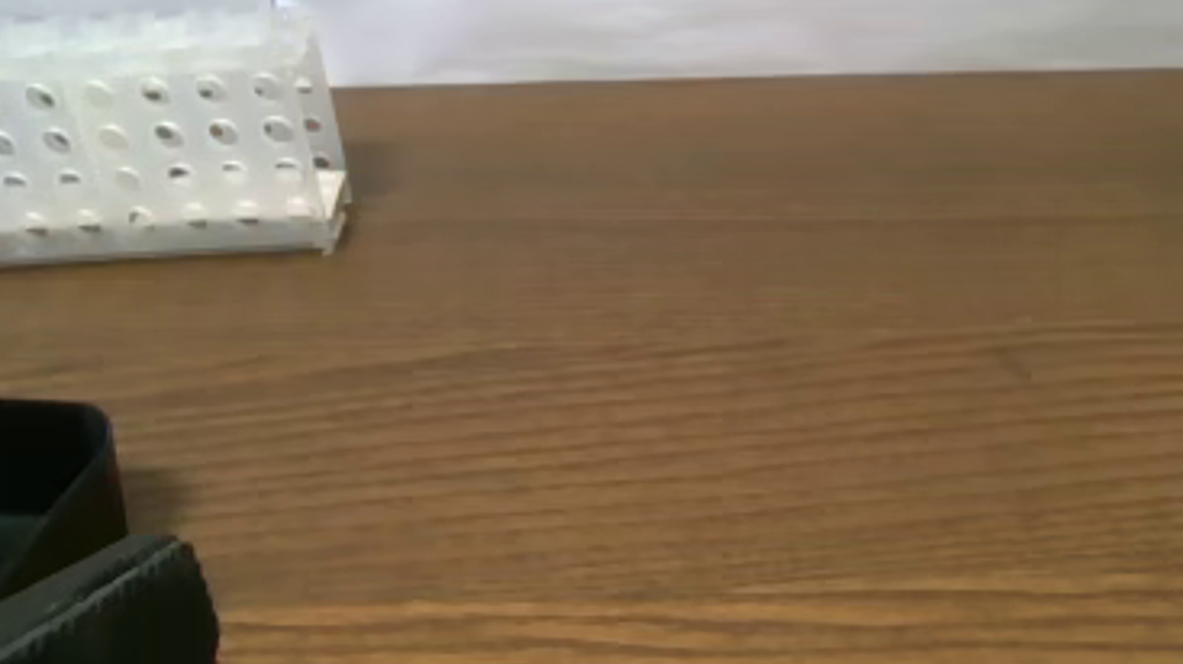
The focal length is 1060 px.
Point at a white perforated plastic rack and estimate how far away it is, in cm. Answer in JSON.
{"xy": [111, 136], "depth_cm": 42.8}
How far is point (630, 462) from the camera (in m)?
0.354
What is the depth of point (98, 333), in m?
0.414
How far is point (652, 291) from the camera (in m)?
0.438
